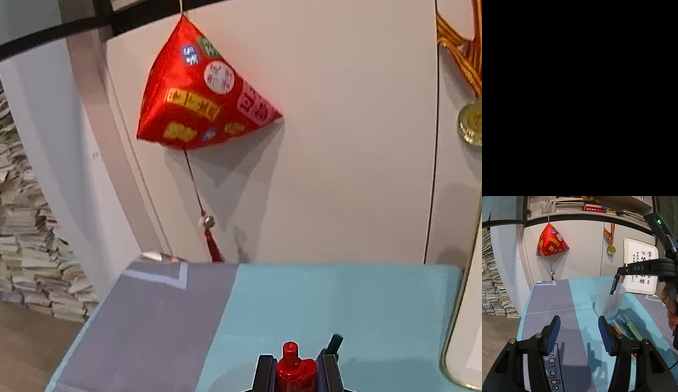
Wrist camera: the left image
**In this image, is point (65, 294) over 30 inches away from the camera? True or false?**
true

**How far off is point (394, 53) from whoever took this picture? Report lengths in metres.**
0.411 metres

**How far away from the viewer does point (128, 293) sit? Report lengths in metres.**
0.401 metres

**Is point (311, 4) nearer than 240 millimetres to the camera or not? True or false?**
false

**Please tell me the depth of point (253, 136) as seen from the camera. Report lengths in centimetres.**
54.7 centimetres

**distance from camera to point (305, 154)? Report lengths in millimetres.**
534 millimetres

